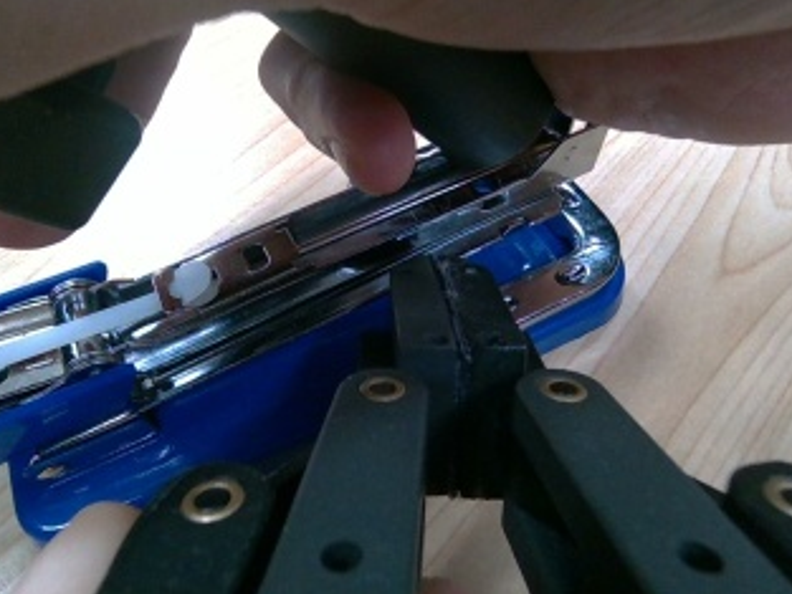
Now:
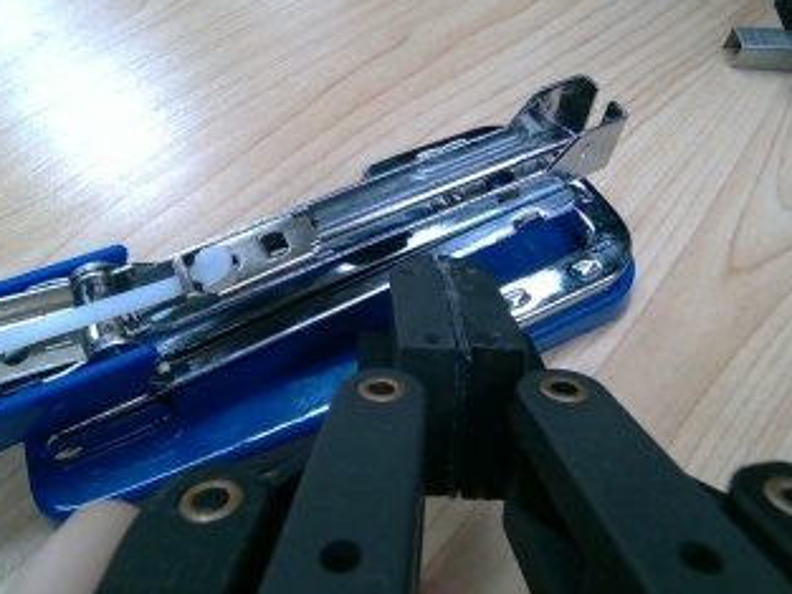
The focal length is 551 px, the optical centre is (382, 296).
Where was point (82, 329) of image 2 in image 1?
[61, 348]
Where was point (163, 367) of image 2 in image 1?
[146, 383]
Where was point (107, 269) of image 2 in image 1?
[87, 286]
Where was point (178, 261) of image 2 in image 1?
[158, 276]
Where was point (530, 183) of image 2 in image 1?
[516, 189]
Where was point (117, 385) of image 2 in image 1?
[99, 403]
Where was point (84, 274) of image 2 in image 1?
[63, 291]
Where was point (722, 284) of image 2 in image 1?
[715, 285]
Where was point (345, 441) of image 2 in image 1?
on the gripper
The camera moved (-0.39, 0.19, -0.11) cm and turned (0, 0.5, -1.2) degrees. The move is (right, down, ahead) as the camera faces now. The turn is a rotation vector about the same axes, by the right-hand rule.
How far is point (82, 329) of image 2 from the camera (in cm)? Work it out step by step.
In image 1: (61, 348)
Lens distortion: small
Corrected for the turn = (61, 348) rotated by (0, -0.5, 1.2) degrees = (54, 341)
Parallax in x = 54 - 82 = -28 px
Pixels from centre = 54 - 382 = -328 px
Depth = (focal length * move right - pixels from centre * move ahead) / parallax = (551 * (-0.39) - (-328) * (-0.11)) / (-28) = (-214.89 - 36.08) / (-28) = -250.97 / (-28) = 9.0 cm
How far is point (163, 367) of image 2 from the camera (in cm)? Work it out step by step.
In image 1: (146, 383)
Lens distortion: small
Corrected for the turn = (146, 383) rotated by (0, -0.5, 1.2) degrees = (139, 378)
Parallax in x = 139 - 163 = -24 px
Pixels from centre = 139 - 382 = -243 px
Depth = (focal length * move right - pixels from centre * move ahead) / parallax = (551 * (-0.39) - (-243) * (-0.11)) / (-24) = (-214.89 - 26.73) / (-24) = -241.62 / (-24) = 10.1 cm
